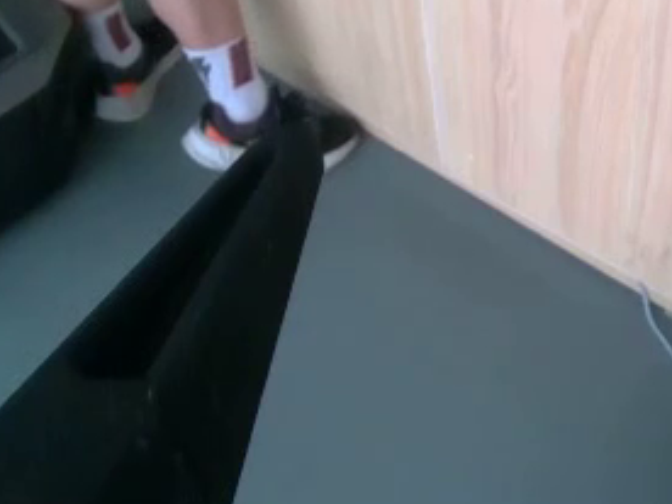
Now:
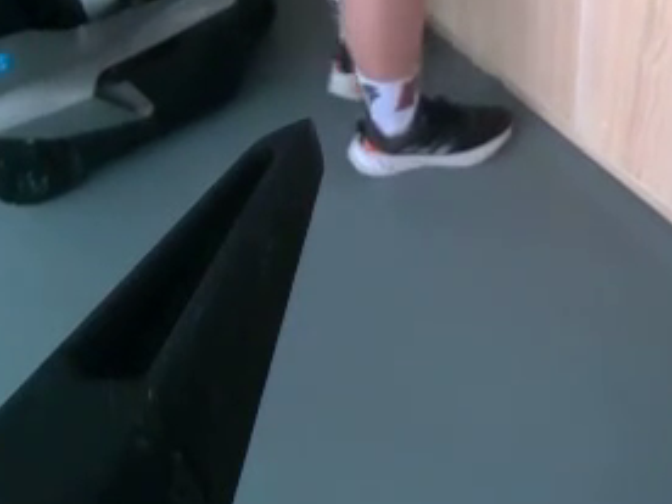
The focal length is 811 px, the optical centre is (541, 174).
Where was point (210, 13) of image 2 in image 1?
[25, 95]
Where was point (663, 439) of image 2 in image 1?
[579, 471]
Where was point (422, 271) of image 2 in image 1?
[303, 340]
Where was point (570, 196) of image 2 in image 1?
[449, 231]
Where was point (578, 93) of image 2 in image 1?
[437, 128]
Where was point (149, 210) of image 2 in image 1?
out of view
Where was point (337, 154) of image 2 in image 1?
hidden
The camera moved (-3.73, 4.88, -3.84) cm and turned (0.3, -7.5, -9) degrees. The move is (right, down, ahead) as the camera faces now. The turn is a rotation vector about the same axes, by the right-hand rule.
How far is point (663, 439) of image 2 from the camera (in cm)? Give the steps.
Match in image 1: (579, 471)
Lens distortion: small
With the camera's turn undone = (579, 471) rotated by (-0.3, 7.5, 9) degrees = (638, 490)
Disparity in y = 490 − 439 = 51 px
Pixels from centre = 490 − 174 = 316 px
Depth = (focal length × move down − pixels from centre × move ahead) ÷ disparity = (811 × 4.88 − 316 × (-3.84)) ÷ 51 = (3957.68 − (-1213.44)) ÷ 51 = 5171.12 ÷ 51 = 101.4 cm
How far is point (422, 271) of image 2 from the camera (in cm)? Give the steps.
Match in image 1: (303, 340)
Lens distortion: small
With the camera's turn undone = (303, 340) rotated by (-0.3, 7.5, 9) degrees = (392, 309)
Disparity in y = 309 − 271 = 38 px
Pixels from centre = 309 − 174 = 135 px
Depth = (focal length × move down − pixels from centre × move ahead) ÷ disparity = (811 × 4.88 − 135 × (-3.84)) ÷ 38 = (3957.68 − (-518.4)) ÷ 38 = 4476.08 ÷ 38 = 117.8 cm
